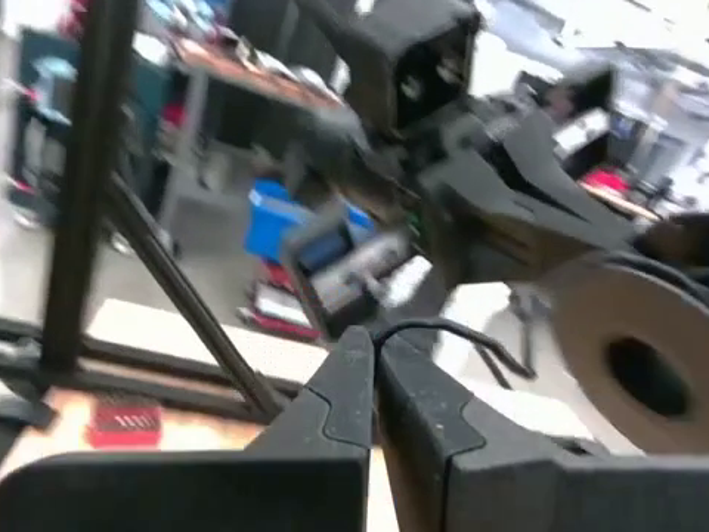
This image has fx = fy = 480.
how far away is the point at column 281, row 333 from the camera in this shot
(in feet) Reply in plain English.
6.7 feet from the camera.
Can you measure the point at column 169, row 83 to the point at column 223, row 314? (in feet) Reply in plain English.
About 3.4 feet, straight-line.
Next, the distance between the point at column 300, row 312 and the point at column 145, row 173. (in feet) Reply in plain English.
3.2 feet
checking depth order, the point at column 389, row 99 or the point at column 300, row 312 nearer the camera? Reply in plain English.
The point at column 389, row 99 is nearer the lens.
